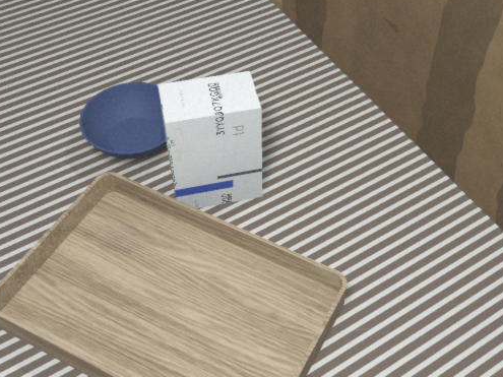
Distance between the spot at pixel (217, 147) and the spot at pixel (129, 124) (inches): 7.5 in
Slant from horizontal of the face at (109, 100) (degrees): 62 degrees
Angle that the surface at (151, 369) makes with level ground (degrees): 0 degrees
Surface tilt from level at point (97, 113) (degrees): 58 degrees
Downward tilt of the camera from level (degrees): 51 degrees
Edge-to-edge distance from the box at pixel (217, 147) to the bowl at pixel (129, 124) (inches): 0.7 in
